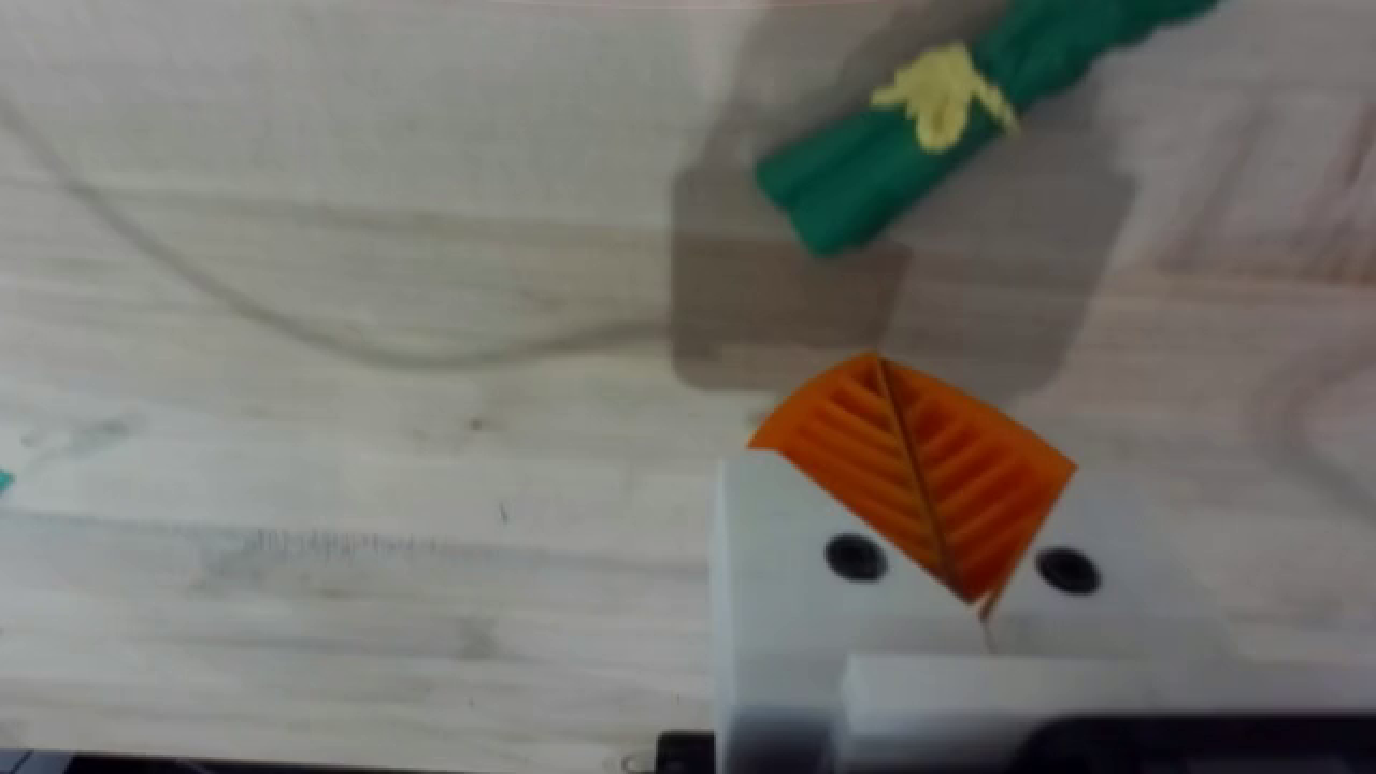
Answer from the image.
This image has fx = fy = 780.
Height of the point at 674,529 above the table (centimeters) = 0.0
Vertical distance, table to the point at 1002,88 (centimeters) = 1.8
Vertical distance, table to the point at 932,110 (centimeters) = 1.7
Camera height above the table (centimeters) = 17.1
